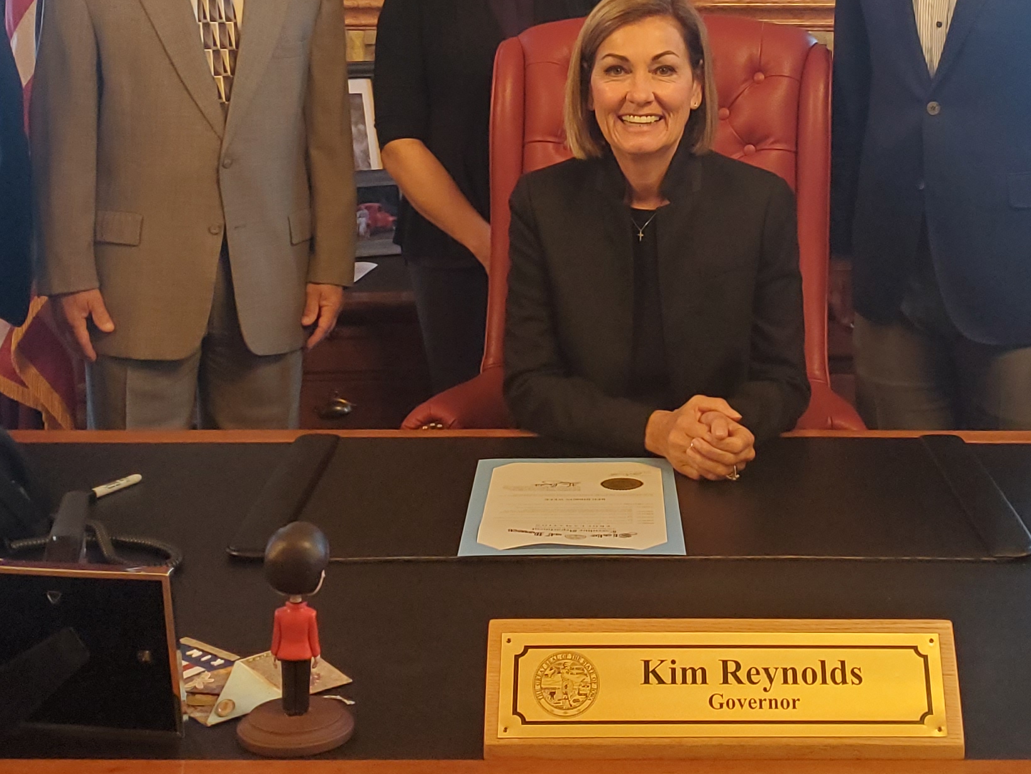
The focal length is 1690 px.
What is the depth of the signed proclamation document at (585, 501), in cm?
195.1
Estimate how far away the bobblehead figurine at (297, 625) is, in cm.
138.2
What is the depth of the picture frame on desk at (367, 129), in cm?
406.2
